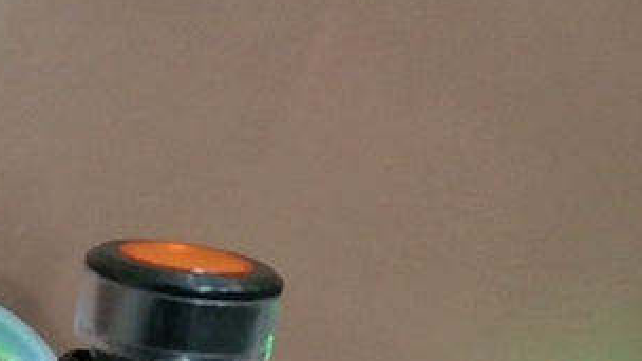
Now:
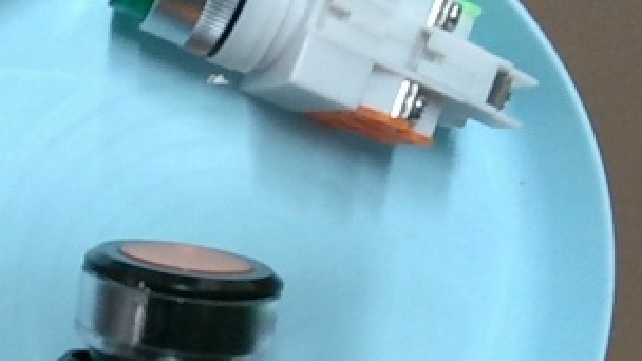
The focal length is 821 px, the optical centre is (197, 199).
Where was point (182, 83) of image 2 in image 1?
out of view
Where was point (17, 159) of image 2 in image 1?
out of view
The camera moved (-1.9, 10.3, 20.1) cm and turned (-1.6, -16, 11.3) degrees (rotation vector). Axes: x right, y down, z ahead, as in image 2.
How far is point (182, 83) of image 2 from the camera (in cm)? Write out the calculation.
Same point in image 1: out of view, so can't triangulate
Estimated depth: about 17.9 cm
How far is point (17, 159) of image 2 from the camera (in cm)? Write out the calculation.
Same point in image 1: out of view, so can't triangulate
Estimated depth: about 17.3 cm
